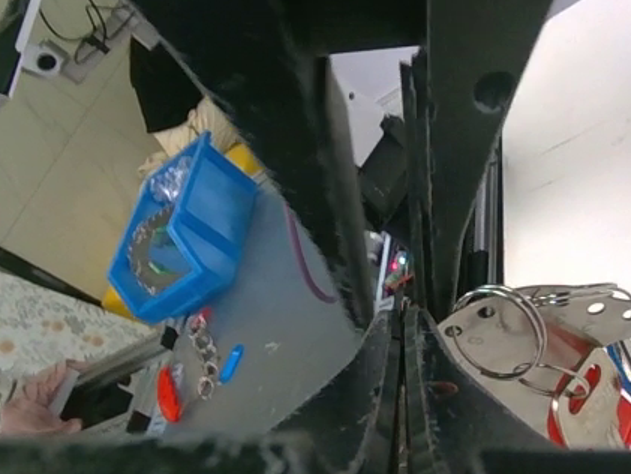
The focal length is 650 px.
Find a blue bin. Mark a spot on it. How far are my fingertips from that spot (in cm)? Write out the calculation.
Where the fingertips would meet: at (404, 321), depth ≈ 14.9 cm
Blue bin: at (200, 254), depth ≈ 84.2 cm
Forward = object depth − fingertip depth = 84.2 − 14.9 = 69.3 cm
Right of the fingertips ≈ -27.2 cm
Down from the fingertips ≈ -0.5 cm
Straight-line distance = √(forward² + right² + down²) = √(69.3² + (-27.2)² + (-0.5)²) = 74.4 cm
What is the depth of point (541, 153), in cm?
58.4
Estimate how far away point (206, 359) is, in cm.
78.9
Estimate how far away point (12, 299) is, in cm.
235.3
